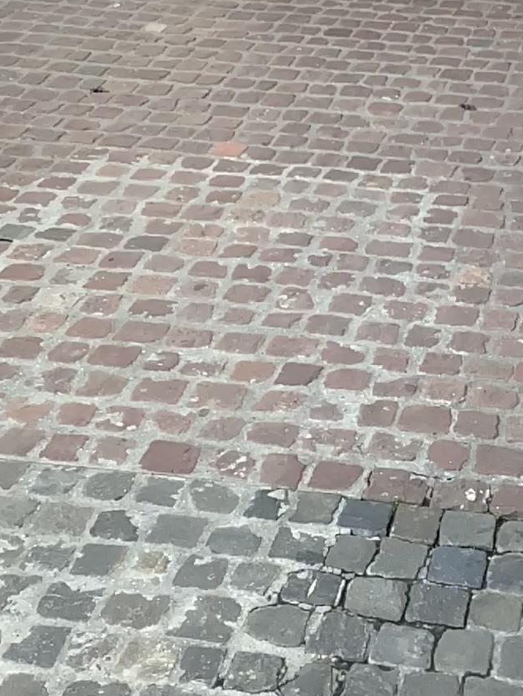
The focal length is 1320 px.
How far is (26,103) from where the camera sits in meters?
4.30

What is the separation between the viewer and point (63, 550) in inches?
91.0

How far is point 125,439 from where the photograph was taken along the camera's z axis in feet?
8.57

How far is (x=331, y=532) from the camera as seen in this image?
91.3 inches

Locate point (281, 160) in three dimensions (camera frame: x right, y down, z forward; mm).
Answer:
(57, -540, 3812)

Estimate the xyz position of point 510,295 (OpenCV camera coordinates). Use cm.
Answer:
(58, -12, 306)

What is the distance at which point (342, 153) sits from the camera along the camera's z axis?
151 inches

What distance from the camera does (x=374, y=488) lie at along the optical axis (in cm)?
242

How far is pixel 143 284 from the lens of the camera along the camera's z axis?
3176mm

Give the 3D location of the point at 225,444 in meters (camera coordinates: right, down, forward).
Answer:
(-0.07, 0.19, 2.57)

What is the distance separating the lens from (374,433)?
8.47 feet

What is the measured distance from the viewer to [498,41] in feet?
15.3
